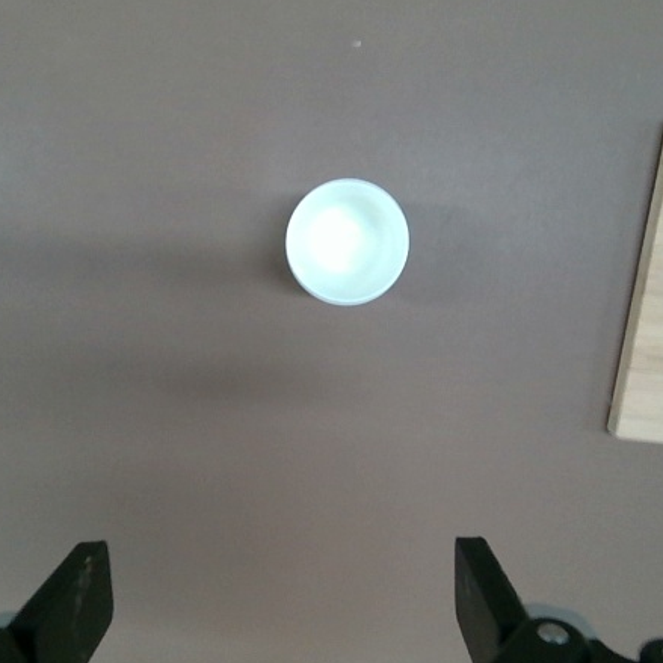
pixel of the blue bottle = Not in frame
pixel of the cup = (348, 242)
